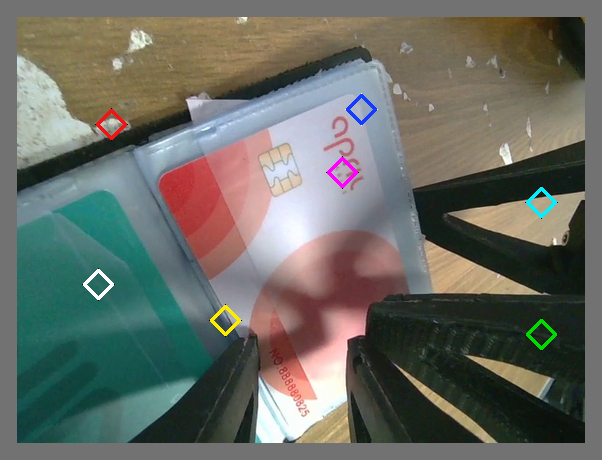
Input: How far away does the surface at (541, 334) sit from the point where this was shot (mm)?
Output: That's 63 millimetres.
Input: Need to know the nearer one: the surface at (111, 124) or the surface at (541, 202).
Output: The surface at (111, 124) is nearer.
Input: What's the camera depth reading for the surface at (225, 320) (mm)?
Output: I'd estimate 88 millimetres.
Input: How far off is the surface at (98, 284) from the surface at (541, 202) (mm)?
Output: Roughly 271 millimetres in a straight line.
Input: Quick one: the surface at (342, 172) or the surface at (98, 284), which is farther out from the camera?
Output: The farther one is the surface at (342, 172).
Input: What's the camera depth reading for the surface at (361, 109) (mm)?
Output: 98 millimetres from the camera.
